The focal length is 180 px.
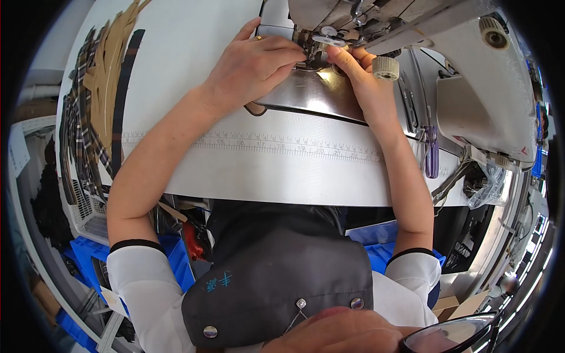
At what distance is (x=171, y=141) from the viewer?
162mm

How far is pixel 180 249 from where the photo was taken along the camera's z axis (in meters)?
0.493

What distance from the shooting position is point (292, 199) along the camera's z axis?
24.4 cm

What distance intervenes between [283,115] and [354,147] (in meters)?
0.107

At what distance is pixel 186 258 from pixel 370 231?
687 mm

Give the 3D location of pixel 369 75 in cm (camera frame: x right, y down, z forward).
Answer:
(8.6, -10.7, 14.9)

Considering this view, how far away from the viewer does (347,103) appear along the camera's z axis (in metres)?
0.218

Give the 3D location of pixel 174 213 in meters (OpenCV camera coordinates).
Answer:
(-0.346, 0.103, 0.485)

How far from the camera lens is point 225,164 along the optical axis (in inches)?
8.64

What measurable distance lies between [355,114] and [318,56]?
9.4 cm

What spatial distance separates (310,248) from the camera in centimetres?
19.5

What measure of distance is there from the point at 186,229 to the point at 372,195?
857 millimetres

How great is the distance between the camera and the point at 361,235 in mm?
626

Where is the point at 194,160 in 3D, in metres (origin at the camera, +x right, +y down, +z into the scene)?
(-0.117, -0.025, 0.213)

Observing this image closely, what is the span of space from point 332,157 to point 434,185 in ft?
0.833

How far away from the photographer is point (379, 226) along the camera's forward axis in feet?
2.013

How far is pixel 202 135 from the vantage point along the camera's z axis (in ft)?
0.674
